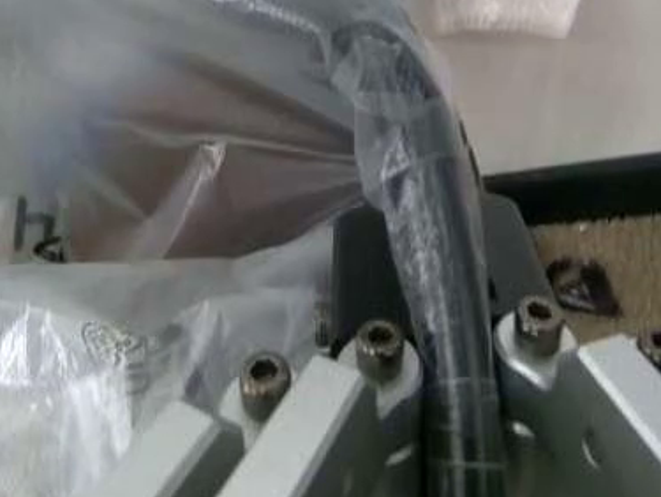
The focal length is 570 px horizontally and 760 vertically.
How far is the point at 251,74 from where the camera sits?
14.8cm

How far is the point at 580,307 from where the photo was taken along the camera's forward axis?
1.539 ft

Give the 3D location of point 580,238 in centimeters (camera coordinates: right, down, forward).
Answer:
(22.1, -0.7, 49.8)

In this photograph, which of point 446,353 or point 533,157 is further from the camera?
point 533,157

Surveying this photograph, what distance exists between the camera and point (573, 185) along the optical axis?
19.20 inches

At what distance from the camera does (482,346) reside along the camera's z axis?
0.092 m

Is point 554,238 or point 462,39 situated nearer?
point 462,39

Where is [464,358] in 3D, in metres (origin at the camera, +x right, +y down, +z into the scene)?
(0.021, 0.013, 0.092)

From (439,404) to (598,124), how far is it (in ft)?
1.372

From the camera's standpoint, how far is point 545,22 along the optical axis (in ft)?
1.109

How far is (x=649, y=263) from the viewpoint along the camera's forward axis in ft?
1.509

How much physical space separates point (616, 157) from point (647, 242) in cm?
6.0

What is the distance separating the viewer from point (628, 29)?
0.394 m

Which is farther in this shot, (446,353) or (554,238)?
(554,238)

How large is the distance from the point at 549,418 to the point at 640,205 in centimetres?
45.3

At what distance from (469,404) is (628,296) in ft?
1.397

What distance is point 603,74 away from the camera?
0.421 metres
